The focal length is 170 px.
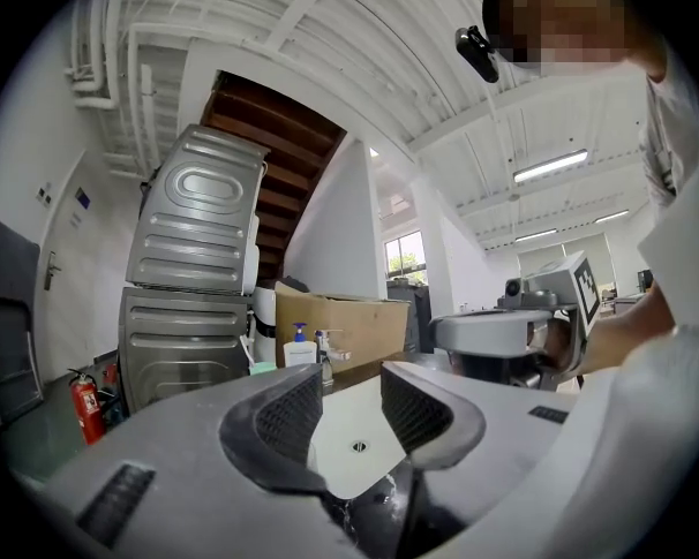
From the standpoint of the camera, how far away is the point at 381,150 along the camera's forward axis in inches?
62.52

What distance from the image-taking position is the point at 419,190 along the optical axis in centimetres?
193.5

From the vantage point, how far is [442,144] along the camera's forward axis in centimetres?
153.3

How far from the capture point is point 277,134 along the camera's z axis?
132.6 cm

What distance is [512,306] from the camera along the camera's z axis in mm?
143

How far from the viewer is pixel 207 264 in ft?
1.929

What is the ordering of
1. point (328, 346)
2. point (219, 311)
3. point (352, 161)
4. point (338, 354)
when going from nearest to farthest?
point (338, 354) → point (328, 346) → point (219, 311) → point (352, 161)

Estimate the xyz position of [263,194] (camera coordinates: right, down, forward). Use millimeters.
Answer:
(-949, -936, 1682)

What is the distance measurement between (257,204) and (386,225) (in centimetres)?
272.1

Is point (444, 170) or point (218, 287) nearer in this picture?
point (218, 287)

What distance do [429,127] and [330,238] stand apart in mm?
1763

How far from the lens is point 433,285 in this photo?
5.759 feet

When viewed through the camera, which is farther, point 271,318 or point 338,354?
point 271,318

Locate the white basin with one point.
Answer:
(356,440)

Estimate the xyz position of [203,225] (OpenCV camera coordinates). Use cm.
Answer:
(-61.5, -22.4, 58.8)

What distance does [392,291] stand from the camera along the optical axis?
4.808ft

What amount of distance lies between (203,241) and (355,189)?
4.271ft

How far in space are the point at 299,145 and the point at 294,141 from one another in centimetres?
7.5
